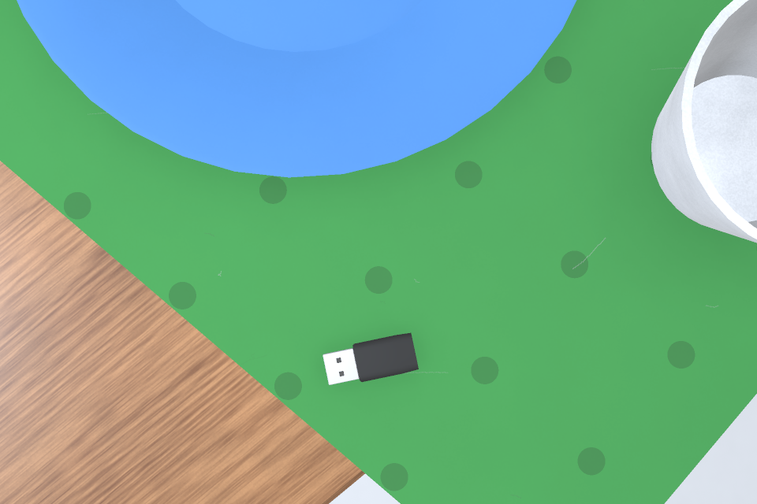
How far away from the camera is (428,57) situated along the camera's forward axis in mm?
428

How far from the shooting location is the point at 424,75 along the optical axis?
1.400 ft

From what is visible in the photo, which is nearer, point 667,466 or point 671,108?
point 671,108

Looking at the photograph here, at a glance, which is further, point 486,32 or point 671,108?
point 486,32

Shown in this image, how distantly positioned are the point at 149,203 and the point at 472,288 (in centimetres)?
13.1

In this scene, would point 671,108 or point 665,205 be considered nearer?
point 671,108

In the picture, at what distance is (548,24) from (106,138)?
0.18 meters

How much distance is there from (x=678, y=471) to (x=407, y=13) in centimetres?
20.7

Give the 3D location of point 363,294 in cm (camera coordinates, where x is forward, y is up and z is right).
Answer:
(43.5, -1.6, -0.6)

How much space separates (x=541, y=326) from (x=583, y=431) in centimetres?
4.4

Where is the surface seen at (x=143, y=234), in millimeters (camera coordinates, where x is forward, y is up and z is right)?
(436, 7, -92)

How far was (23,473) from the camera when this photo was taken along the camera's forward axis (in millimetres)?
433

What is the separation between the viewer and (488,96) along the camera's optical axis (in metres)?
0.42

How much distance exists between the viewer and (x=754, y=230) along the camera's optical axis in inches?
13.46

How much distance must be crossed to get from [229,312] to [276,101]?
0.275 feet

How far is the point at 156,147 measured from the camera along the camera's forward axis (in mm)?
437

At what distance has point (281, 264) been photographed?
0.43 m

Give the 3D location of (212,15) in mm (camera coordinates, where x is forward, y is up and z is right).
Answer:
(435, 93, -65)

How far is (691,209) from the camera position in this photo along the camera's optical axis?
1.312 feet

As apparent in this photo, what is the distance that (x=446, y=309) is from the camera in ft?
1.43

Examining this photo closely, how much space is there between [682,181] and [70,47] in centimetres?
23.2
